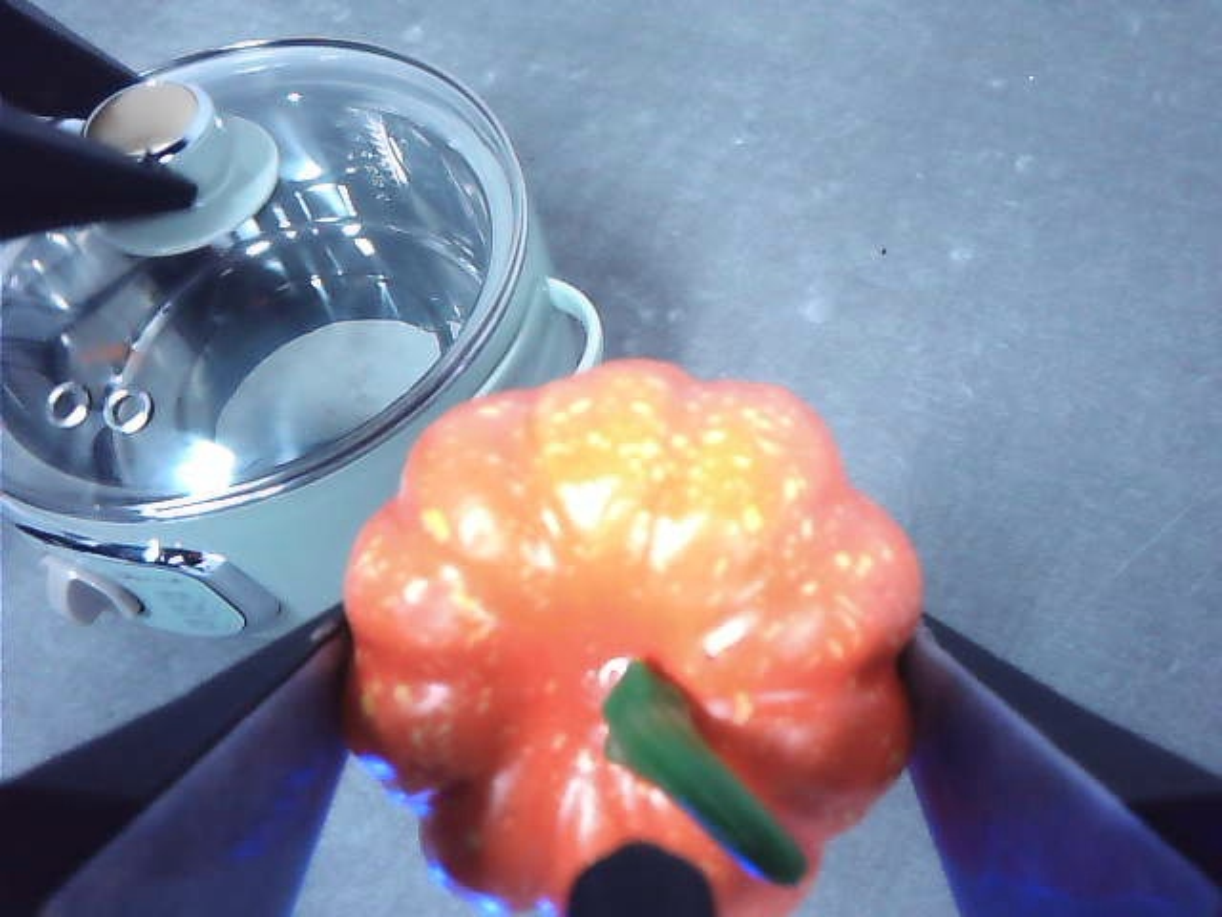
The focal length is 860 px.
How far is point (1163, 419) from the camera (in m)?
0.418
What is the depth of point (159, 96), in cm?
29.7
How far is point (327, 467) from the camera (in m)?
0.289
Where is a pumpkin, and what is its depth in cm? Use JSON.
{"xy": [631, 595], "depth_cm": 9.7}
